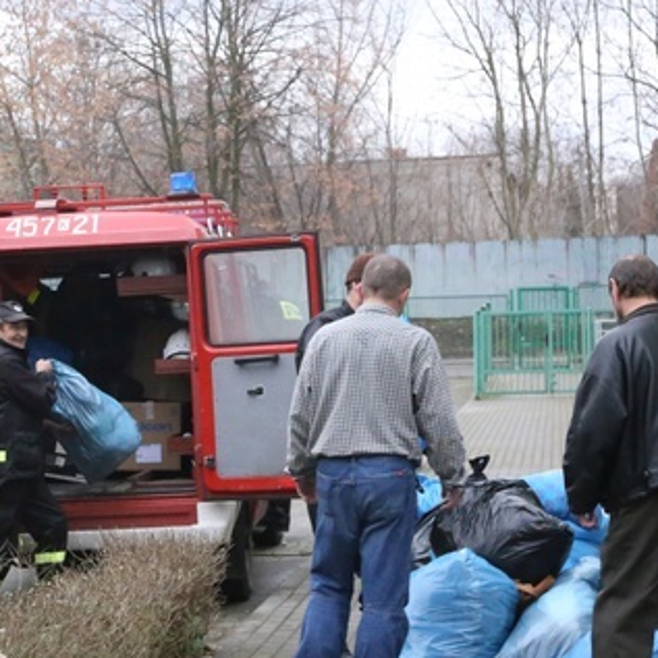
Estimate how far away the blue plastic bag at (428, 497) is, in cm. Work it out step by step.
Edges: (423, 473), (423, 516)
Actual size ≈ 22.0 cm
Apparent size = 516 - 473 = 43 px
Focal length ≈ 1840 px
Depth = focal length * actual size / apparent size = 1840 * 22.0 / 43 = 941.4 cm
